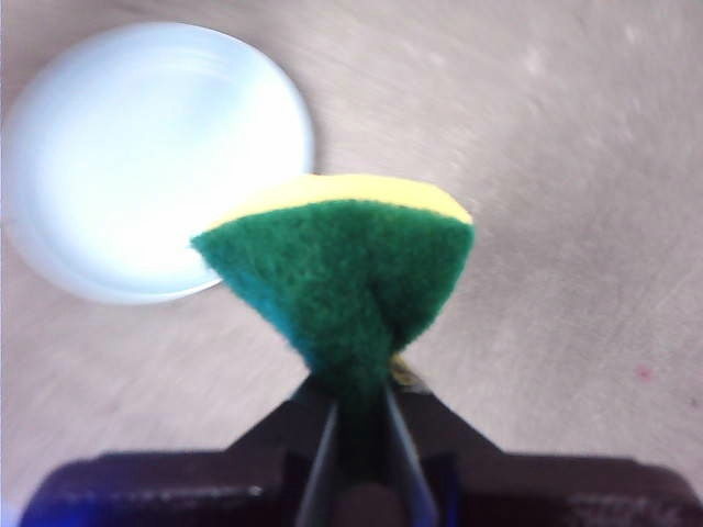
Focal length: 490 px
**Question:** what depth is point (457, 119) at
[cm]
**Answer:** approximately 37.9 cm

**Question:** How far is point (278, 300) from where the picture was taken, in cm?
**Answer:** approximately 9.8 cm

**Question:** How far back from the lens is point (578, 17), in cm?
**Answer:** approximately 40.5 cm

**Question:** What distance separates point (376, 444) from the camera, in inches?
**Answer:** approximately 4.1 in

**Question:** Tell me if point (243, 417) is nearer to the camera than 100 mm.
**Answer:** no

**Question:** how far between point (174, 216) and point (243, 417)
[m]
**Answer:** approximately 0.146 m

